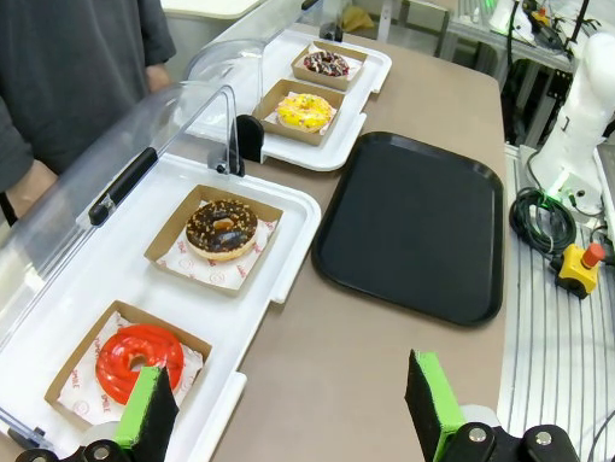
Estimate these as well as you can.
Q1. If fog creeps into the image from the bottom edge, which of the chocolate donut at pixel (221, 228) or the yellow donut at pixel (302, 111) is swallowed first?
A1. the chocolate donut

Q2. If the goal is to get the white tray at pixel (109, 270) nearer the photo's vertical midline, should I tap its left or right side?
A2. left

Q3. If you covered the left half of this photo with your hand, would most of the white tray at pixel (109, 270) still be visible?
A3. no

